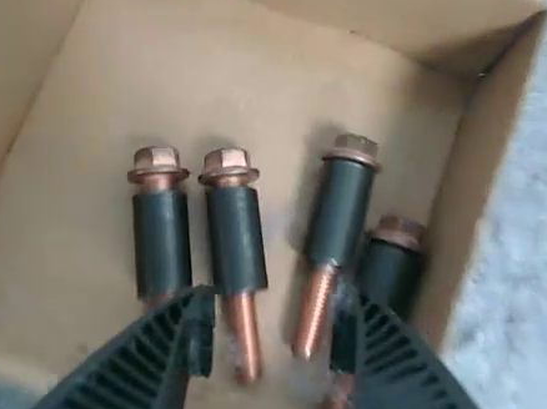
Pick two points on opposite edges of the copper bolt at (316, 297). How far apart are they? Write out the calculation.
Actual size ≈ 3.1 cm
Edge pixels: (300, 358), (326, 265)
Size in pixels = √((326 - 300)² + (358 - 265)²) = 97 px
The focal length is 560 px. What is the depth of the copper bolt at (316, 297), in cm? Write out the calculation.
Depth = focal length · actual size / size in pixels = 560 · 3.1 / 97 = 17.9 cm
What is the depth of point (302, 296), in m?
0.187
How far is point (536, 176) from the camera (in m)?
0.200
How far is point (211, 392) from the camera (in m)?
0.182
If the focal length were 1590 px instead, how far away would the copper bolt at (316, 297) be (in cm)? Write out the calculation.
Depth = focal length · actual size / size in pixels = 1590 · 3.1 / 97 = 50.8 cm
